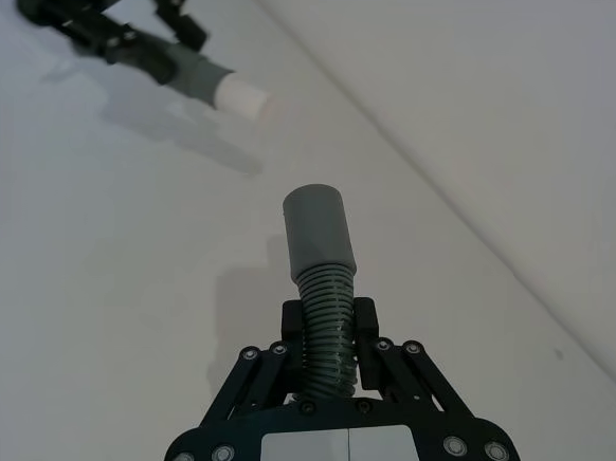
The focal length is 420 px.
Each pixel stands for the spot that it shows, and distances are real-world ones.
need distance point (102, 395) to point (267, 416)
7.2 in.
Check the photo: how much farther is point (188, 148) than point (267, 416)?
9.7 in.
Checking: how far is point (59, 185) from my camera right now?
12.1 in.
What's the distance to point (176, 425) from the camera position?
9.8 in.
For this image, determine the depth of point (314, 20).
19.2 in.
